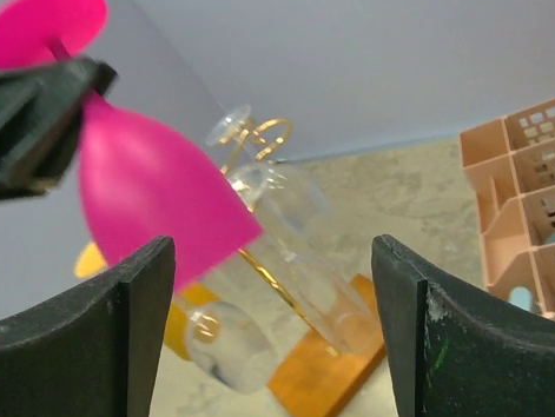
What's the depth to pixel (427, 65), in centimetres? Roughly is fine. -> 77
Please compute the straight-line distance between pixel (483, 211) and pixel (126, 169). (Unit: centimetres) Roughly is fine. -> 53
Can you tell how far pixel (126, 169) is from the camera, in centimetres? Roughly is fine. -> 22
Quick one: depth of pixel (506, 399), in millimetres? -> 65
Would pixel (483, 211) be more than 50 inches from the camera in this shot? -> no
